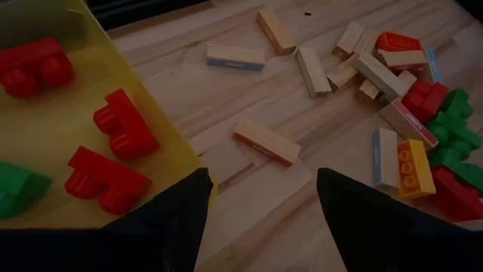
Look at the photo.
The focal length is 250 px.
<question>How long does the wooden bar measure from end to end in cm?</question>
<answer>It measures roughly 7.6 centimeters.</answer>
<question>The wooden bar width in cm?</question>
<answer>Approximately 2.7 centimeters.</answer>
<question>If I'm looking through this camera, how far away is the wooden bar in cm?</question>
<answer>Somewhere near 27.2 centimeters.</answer>
